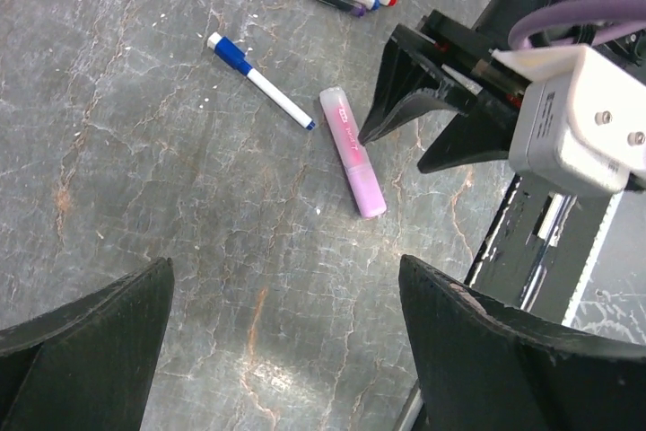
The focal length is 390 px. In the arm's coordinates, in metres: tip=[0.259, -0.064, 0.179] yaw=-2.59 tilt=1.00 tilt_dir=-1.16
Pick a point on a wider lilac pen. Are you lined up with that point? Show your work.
Wider lilac pen: pixel (361, 177)
Where the gripper would land if lowered vertically: (239, 261)
Gap right in the image: about 0.102 m
Gap up in the image: about 0.071 m
Image right, in the arm's axes = (cos(yaw), sin(yaw)) = (cos(-2.59), sin(-2.59)) = (-0.852, -0.524)
Image up, in the arm's axes = (-sin(yaw), cos(yaw)) = (0.524, -0.852)
Move = gap right * image right + gap up * image up = 0.102 * (-0.852, -0.524) + 0.071 * (0.524, -0.852) = (-0.050, -0.114) m
New position = tip + move = (0.259, -0.064) + (-0.050, -0.114) = (0.209, -0.178) m
Length of the move = sqrt((-0.050)^2 + (-0.114)^2) = 0.124 m
Lined up (within 0.02 m)? 0.124 >= 0.02, so no
